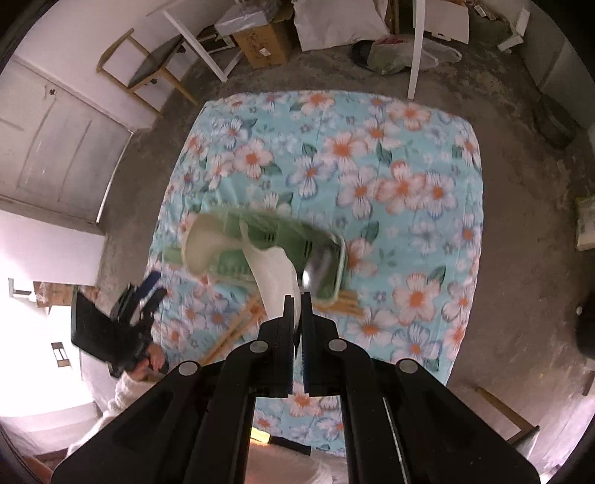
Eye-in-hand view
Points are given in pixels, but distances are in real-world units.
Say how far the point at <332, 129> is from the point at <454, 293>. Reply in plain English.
Measured point to point, the point at <332, 129> and the point at <454, 293> are 29.3 centimeters apart.

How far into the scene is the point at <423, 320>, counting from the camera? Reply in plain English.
The point at <423, 320> has a depth from the camera of 25.2 centimeters.

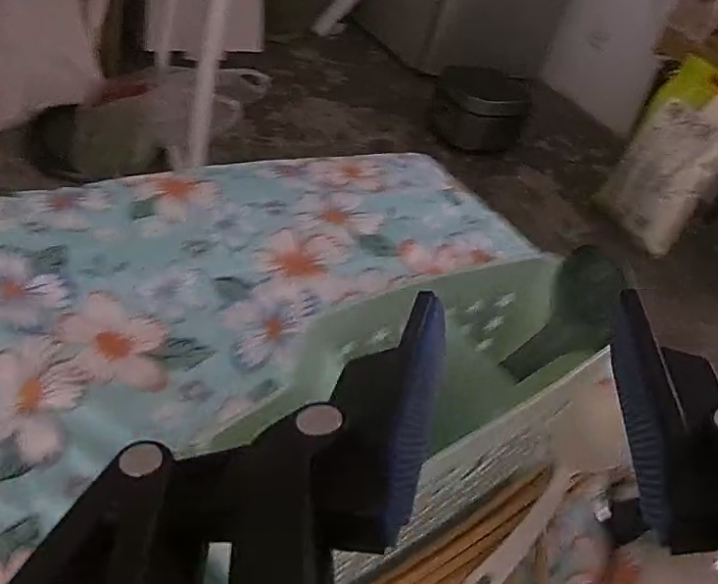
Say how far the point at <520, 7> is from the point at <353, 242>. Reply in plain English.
Measured point to point, the point at <520, 7> and the point at <353, 242> are 194.3 centimeters apart.

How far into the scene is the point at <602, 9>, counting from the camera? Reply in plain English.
The point at <602, 9> has a depth from the camera of 199.4 centimeters.

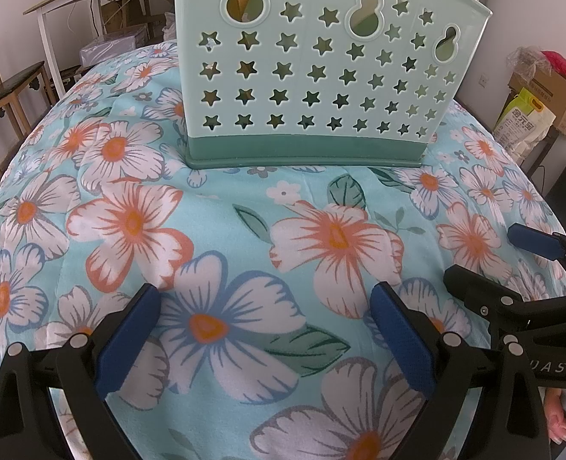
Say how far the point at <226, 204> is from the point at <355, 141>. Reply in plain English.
Measured point to point, the point at <226, 204> and the point at <355, 141> are 9.4 centimeters apart.

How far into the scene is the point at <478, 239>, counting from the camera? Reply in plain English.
The point at <478, 239> has a depth from the camera of 14.8 centimeters.

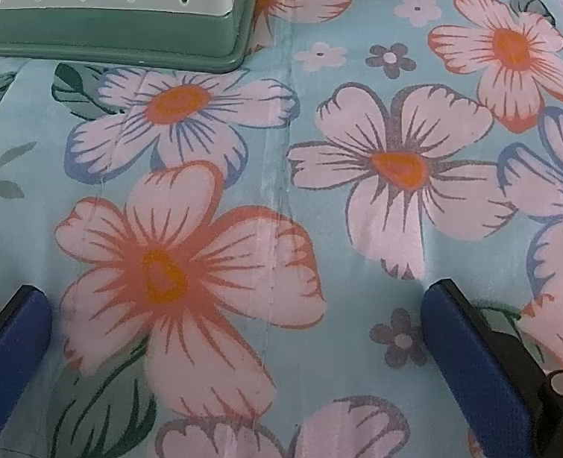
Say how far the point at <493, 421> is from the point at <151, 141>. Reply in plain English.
Measured point to point, the point at <493, 421> and the point at <151, 141> are 11.9 centimeters apart.

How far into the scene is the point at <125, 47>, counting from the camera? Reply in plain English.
The point at <125, 47> has a depth from the camera of 15.3 centimeters.

